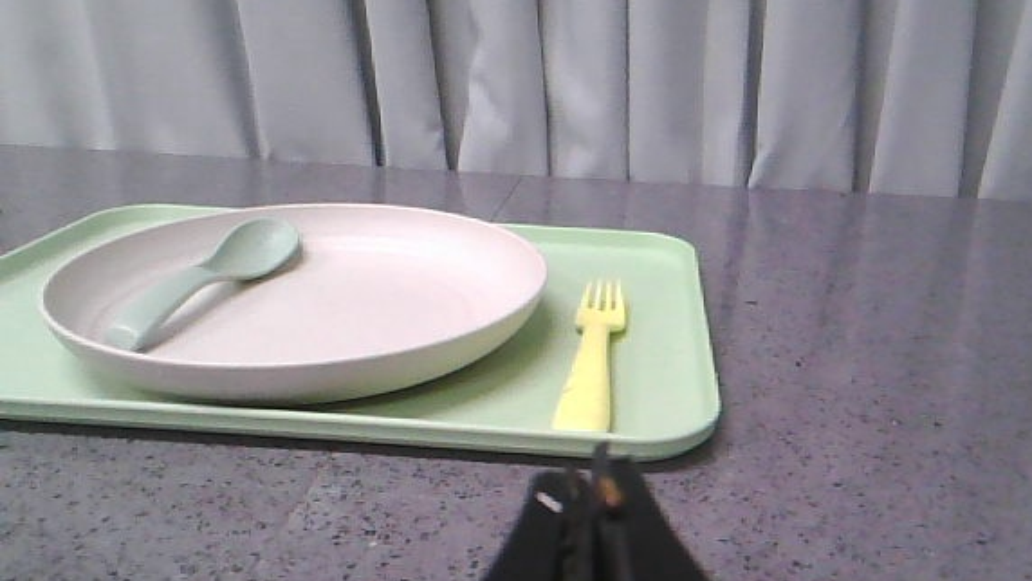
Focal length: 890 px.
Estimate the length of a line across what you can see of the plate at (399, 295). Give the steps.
Actual span ≈ 20.8 cm
Opposite edges: (40, 304), (536, 304)
Span in the image = 536 - 40 = 496 px
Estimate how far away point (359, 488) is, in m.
0.308
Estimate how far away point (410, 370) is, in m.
0.343
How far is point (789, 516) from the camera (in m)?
0.299
